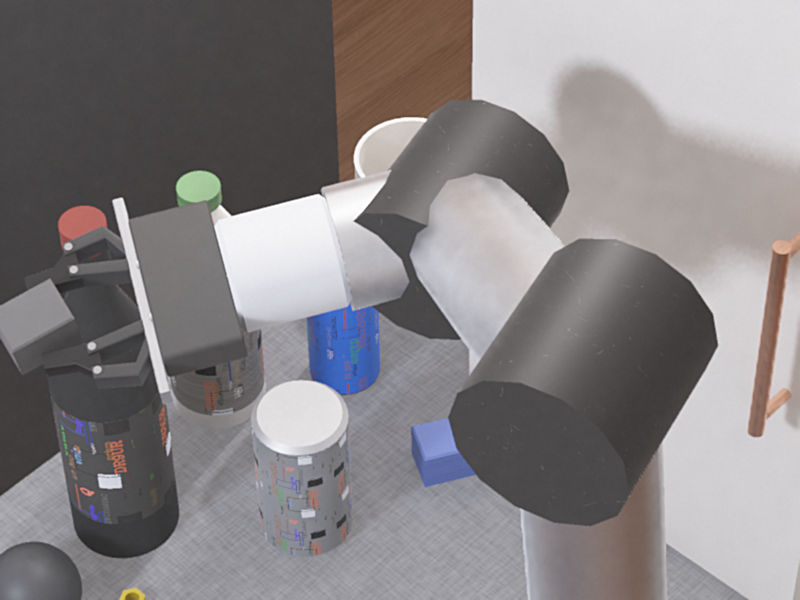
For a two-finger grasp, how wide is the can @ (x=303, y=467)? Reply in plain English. To grasp the can @ (x=303, y=467), the gripper must open about 6 centimeters.
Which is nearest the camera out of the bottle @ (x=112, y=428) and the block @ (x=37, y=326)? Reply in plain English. Between the bottle @ (x=112, y=428) and the block @ (x=37, y=326), the one closer to the camera is the block.
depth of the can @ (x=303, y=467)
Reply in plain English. Looking through the camera, the can @ (x=303, y=467) is about 172 centimeters away.
